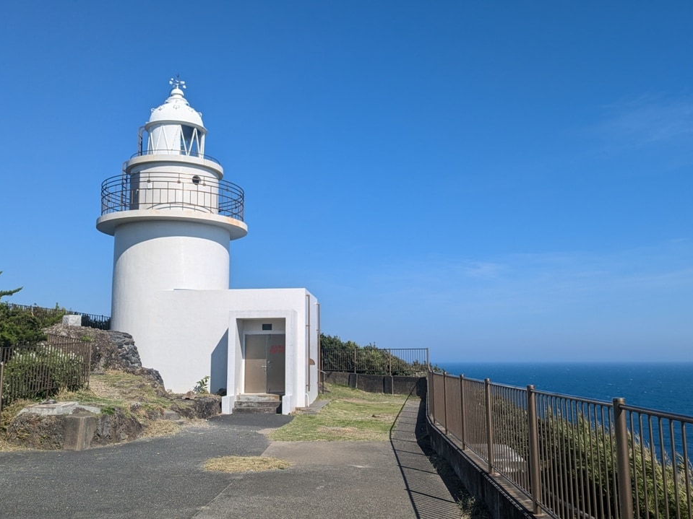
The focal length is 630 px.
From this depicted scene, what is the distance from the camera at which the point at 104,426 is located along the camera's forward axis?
12.3 m

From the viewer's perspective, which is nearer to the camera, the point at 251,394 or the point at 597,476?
the point at 597,476

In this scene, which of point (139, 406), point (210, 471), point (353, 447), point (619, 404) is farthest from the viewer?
point (139, 406)

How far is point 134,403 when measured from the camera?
14.6 m

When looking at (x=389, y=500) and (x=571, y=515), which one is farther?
(x=389, y=500)

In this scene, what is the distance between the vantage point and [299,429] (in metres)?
14.7

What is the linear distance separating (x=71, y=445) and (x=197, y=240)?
36.3 feet

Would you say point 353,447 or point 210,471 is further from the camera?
point 353,447

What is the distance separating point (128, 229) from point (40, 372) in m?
9.32

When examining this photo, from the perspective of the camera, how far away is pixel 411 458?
10850 mm

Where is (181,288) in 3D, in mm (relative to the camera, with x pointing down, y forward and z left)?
(985, 21486, 5604)

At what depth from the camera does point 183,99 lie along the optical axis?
943 inches

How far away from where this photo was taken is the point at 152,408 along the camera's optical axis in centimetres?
1491

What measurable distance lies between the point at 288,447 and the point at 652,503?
734 centimetres

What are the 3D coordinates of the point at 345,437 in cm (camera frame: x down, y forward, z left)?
(382, 1349, 1)

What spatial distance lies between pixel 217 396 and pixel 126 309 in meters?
4.90

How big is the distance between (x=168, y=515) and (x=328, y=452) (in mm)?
4635

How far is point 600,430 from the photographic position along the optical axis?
461cm

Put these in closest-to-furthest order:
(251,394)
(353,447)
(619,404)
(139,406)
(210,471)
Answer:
(619,404) → (210,471) → (353,447) → (139,406) → (251,394)

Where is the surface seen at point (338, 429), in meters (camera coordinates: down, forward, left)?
(3.98, 14.63, 0.18)

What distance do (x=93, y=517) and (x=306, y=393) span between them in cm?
1285

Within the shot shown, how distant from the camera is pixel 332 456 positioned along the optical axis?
11.1m

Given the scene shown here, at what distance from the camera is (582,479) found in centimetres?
486
